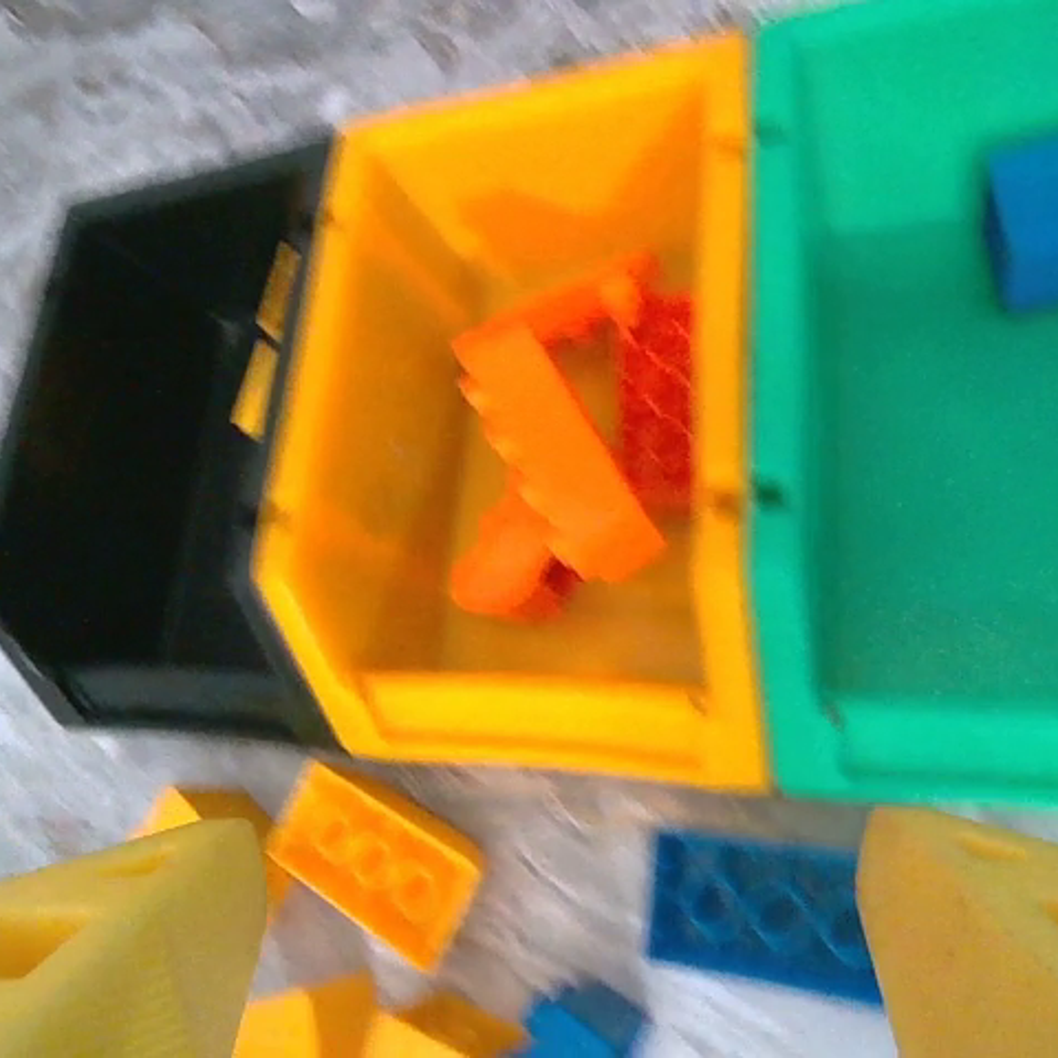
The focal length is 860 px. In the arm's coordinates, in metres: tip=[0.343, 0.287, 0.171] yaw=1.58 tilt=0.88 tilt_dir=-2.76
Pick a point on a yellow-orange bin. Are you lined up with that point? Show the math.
Yellow-orange bin: pixel (503, 717)
Where the gripper would land if lowered straight down: (782, 851)
Gap right in the picture ≈ -0.064 m
Gap up in the picture ≈ 0.034 m
Picture right, in the arm's axes = (cos(yaw), sin(yaw)) = (cos(1.58), sin(1.58)) = (-0.009, 1.000)
Picture up, in the arm's axes = (-sin(yaw), cos(yaw)) = (-1.000, -0.009)
Move = gap right · picture right + gap up · picture up = -0.064 · (-0.009, 1.000) + 0.034 · (-1.000, -0.009) = (-0.033, -0.064) m
Goal = tip + move = (0.343, 0.287) + (-0.033, -0.064) = (0.310, 0.223) m
Distance to move = √((-0.033)² + (-0.064)²) = 0.072 m
Lined up (within 0.02 m)? 0.072 ≥ 0.02, so no
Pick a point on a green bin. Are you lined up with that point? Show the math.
Green bin: pixel (992, 552)
Where the gripper would land if lowered straight down: (782, 851)
Gap right in the picture ≈ 0.059 m
Gap up in the picture ≈ 0.071 m
Picture right, in the arm's axes = (cos(yaw), sin(yaw)) = (cos(1.58), sin(1.58)) = (-0.009, 1.000)
Picture up, in the arm's axes = (-sin(yaw), cos(yaw)) = (-1.000, -0.009)
Move = gap right · picture right + gap up · picture up = 0.059 · (-0.009, 1.000) + 0.071 · (-1.000, -0.009) = (-0.072, 0.058) m
Goal = tip + move = (0.343, 0.287) + (-0.072, 0.058) = (0.271, 0.345) m
Distance to move = √((-0.072)² + 0.058²) = 0.092 m
Lined up (within 0.02 m)? 0.092 ≥ 0.02, so no
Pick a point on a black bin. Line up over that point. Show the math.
Black bin: pixel (131, 530)
Where the gripper would land if lowered straight down: (782, 851)
Gap right in the picture ≈ -0.220 m
Gap up in the picture ≈ 0.113 m
Picture right, in the arm's axes = (cos(yaw), sin(yaw)) = (cos(1.58), sin(1.58)) = (-0.009, 1.000)
Picture up, in the arm's axes = (-sin(yaw), cos(yaw)) = (-1.000, -0.009)
Move = gap right · picture right + gap up · picture up = -0.220 · (-0.009, 1.000) + 0.113 · (-1.000, -0.009) = (-0.111, -0.221) m
Goal = tip + move = (0.343, 0.287) + (-0.111, -0.221) = (0.232, 0.066) m
Distance to move = √((-0.111)² + (-0.221)²) = 0.247 m
Lined up already (within 0.02 m)? 0.247 ≥ 0.02, so no
